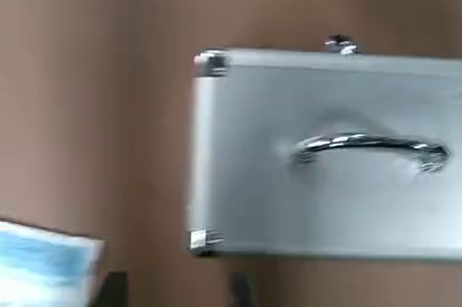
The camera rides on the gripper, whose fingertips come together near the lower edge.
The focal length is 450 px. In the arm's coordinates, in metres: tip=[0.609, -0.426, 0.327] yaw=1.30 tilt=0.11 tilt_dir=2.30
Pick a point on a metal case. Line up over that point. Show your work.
Metal case: pixel (330, 154)
Spot straight below the gripper: (181, 187)
Gap right in the picture ~ 0.113 m
Gap up in the picture ~ 0.042 m
Picture right, in the arm's axes = (cos(yaw), sin(yaw)) = (cos(1.30), sin(1.30)) = (0.267, 0.964)
Picture up, in the arm's axes = (-sin(yaw), cos(yaw)) = (-0.964, 0.267)
Move = gap right * picture right + gap up * picture up = 0.113 * (0.267, 0.964) + 0.042 * (-0.964, 0.267) = (-0.010, 0.120) m
New position = tip + move = (0.609, -0.426) + (-0.010, 0.120) = (0.599, -0.306) m
Length of the move = sqrt((-0.010)**2 + 0.120**2) = 0.120 m
Lined up before the move (within 0.02 m)? 0.120 >= 0.02, so no
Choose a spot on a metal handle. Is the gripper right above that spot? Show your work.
Metal handle: pixel (432, 154)
Spot straight below the gripper: (181, 187)
Gap right in the picture ~ 0.192 m
Gap up in the picture ~ 0.041 m
Picture right, in the arm's axes = (cos(yaw), sin(yaw)) = (cos(1.30), sin(1.30)) = (0.267, 0.964)
Picture up, in the arm's axes = (-sin(yaw), cos(yaw)) = (-0.964, 0.267)
Move = gap right * picture right + gap up * picture up = 0.192 * (0.267, 0.964) + 0.041 * (-0.964, 0.267) = (0.012, 0.196) m
New position = tip + move = (0.609, -0.426) + (0.012, 0.196) = (0.621, -0.230) m
Length of the move = sqrt(0.012**2 + 0.196**2) = 0.196 m
Lined up (within 0.02 m)? 0.196 >= 0.02, so no
